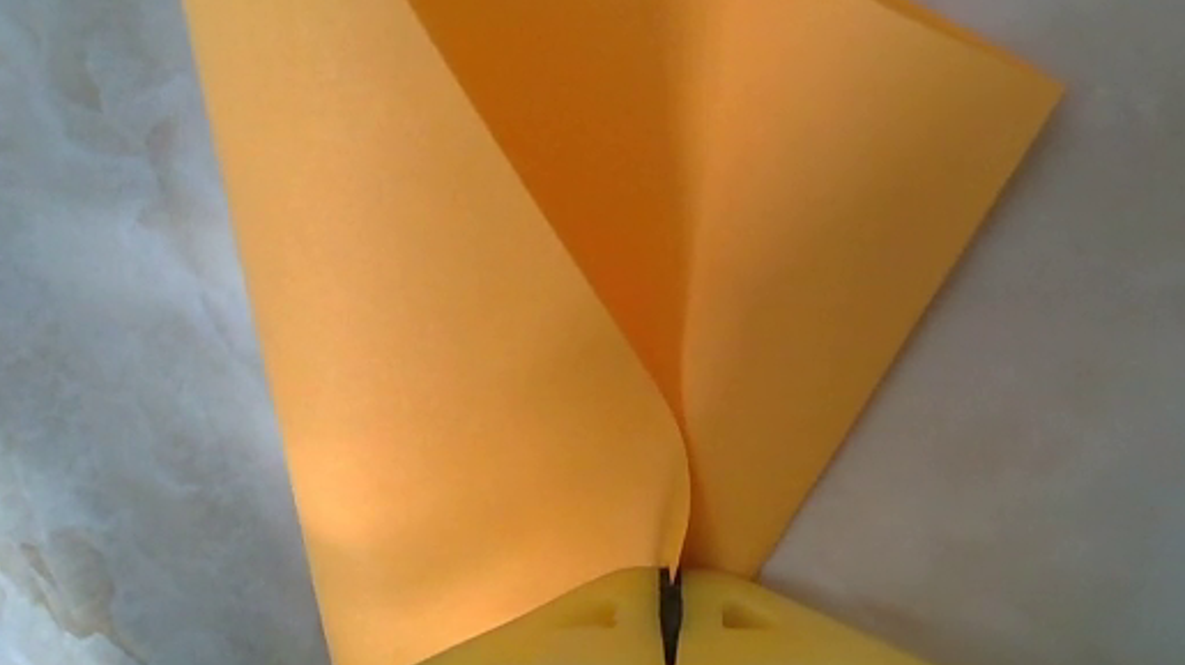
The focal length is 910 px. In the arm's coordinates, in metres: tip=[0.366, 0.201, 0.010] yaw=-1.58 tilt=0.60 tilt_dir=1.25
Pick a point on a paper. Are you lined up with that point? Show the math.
Paper: pixel (622, 196)
Going straight down, the gripper lands at: (688, 606)
Error right in the image ≈ -0.004 m
Error up in the image ≈ 0.044 m
Image right, in the arm's axes = (cos(yaw), sin(yaw)) = (cos(-1.58), sin(-1.58)) = (-0.009, -1.000)
Image up, in the arm's axes = (-sin(yaw), cos(yaw)) = (1.000, -0.009)
Move = error right × image right + error up × image up = -0.004 × (-0.009, -1.000) + 0.044 × (1.000, -0.009) = (0.044, 0.004) m
New position = tip + move = (0.366, 0.201) + (0.044, 0.004) = (0.410, 0.205) m
Distance to move = √(0.044² + 0.004²) = 0.044 m
Lined up (within 0.02 m)? 0.044 ≥ 0.02, so no
